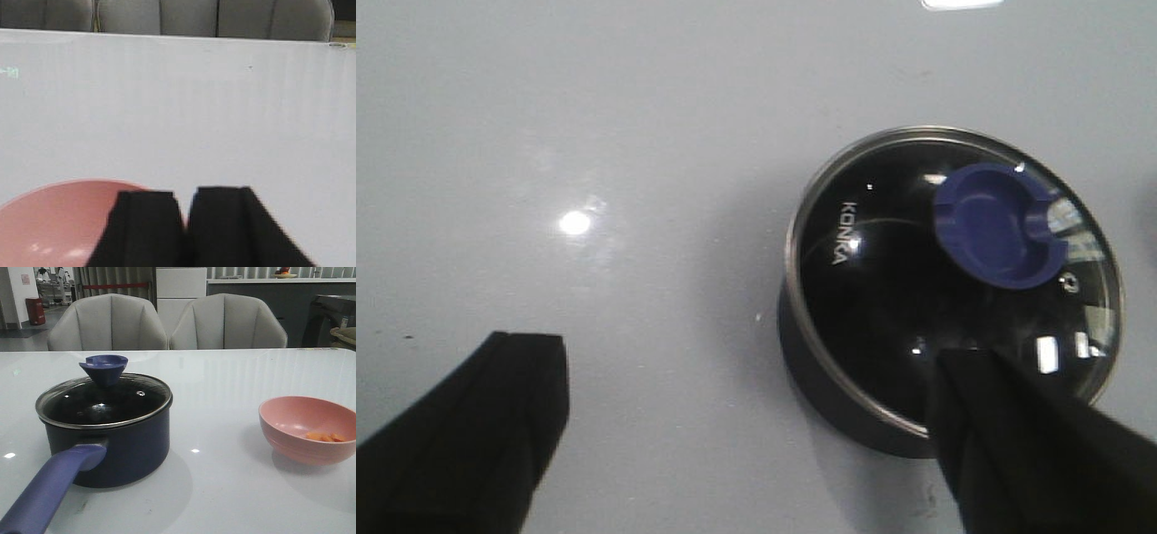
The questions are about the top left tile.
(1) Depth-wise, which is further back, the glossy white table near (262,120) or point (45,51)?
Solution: Point (45,51)
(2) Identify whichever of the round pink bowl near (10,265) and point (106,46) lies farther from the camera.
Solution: Point (106,46)
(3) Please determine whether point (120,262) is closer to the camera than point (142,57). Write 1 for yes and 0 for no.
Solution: 1
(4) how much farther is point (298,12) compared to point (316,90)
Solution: 35.5 centimetres
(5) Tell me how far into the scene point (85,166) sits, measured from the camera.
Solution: 51.4 centimetres
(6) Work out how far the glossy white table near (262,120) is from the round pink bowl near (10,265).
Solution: 34.2 centimetres
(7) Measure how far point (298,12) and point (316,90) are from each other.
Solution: 40.5 centimetres
